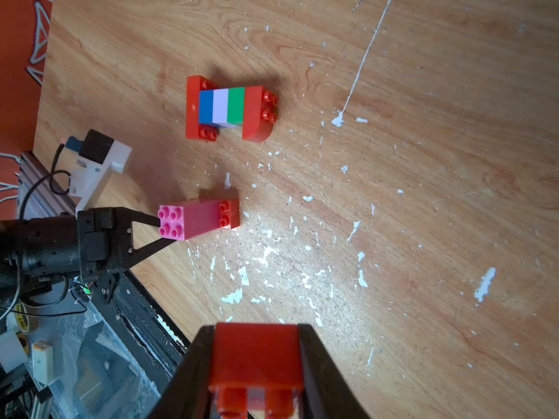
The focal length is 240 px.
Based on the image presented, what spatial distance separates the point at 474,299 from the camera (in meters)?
0.211

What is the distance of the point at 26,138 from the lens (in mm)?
491

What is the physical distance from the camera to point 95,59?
0.355m

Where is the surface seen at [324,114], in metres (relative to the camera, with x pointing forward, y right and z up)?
(0.235, 0.043, 0.088)

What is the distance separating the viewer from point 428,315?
0.225m

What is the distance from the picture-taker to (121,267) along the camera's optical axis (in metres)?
0.238

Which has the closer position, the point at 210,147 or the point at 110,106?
the point at 210,147

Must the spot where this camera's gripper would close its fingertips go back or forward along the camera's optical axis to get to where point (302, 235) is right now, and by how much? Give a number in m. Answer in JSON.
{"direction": "forward", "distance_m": 0.163}

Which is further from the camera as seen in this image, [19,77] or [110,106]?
[19,77]

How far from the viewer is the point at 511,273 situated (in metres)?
0.201

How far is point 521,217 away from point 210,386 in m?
0.240

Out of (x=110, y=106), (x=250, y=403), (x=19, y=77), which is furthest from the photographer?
(x=19, y=77)

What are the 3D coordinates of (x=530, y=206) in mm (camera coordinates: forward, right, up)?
(192, 182, 2)

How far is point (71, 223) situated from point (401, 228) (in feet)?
1.067

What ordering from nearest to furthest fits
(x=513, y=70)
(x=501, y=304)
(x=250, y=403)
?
(x=250, y=403) → (x=513, y=70) → (x=501, y=304)

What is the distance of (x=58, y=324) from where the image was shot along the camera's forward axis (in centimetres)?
51.0

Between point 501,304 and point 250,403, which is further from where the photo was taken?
point 501,304

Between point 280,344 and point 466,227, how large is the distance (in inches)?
7.90

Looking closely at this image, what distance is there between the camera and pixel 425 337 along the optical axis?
228mm

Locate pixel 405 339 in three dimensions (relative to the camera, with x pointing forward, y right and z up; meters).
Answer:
(0.234, 0.115, -0.113)

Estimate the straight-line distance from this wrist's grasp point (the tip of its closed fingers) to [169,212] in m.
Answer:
0.169

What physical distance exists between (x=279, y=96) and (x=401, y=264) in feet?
0.639

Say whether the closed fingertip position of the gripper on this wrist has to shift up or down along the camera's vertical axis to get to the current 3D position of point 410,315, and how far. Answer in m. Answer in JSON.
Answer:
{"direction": "down", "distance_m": 0.041}

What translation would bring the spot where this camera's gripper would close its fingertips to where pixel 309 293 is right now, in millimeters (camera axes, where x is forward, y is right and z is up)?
(168, 40, -36)

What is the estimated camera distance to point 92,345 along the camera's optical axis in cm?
45.8

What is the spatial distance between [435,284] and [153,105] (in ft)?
1.273

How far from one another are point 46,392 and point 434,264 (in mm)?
929
